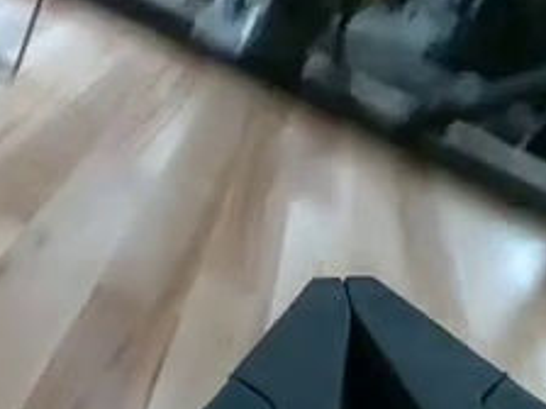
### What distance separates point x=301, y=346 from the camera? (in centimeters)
~8.2 centimeters

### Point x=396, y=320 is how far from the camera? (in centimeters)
~9.0 centimeters

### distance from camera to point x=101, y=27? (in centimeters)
~68.3 centimeters

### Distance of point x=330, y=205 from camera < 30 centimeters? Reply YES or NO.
NO

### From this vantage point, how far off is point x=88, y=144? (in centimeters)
~49.4 centimeters

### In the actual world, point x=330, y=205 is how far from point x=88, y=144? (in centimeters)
~18.1 centimeters

